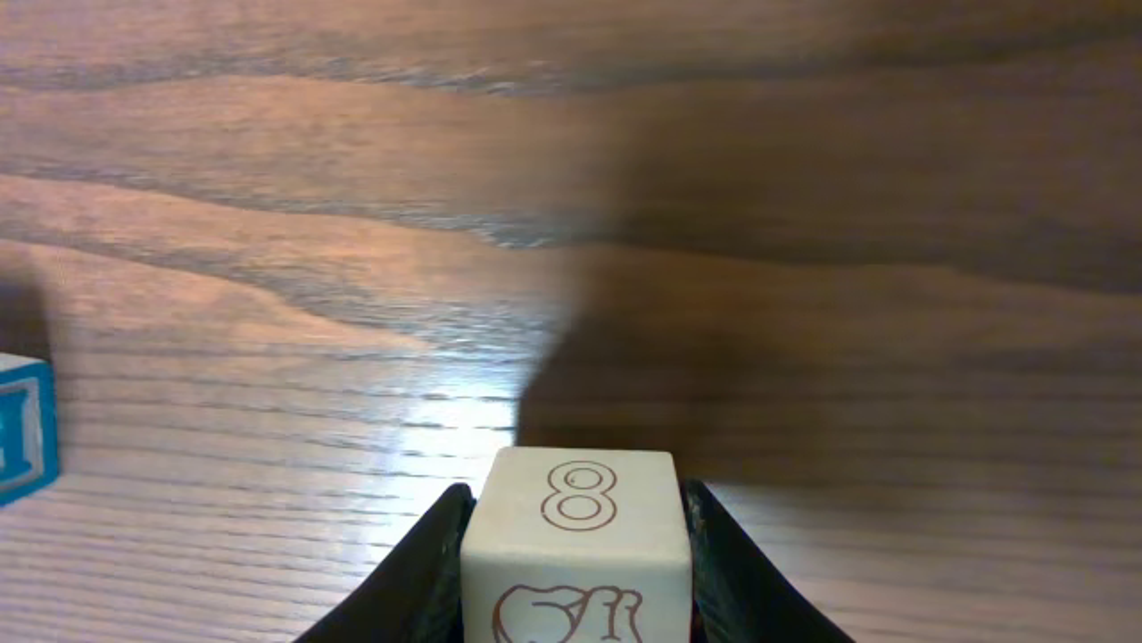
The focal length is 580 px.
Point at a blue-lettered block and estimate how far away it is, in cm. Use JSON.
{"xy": [38, 458], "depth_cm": 12.7}
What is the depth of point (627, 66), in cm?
9.6
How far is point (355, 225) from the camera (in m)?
0.11
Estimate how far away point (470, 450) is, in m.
0.11
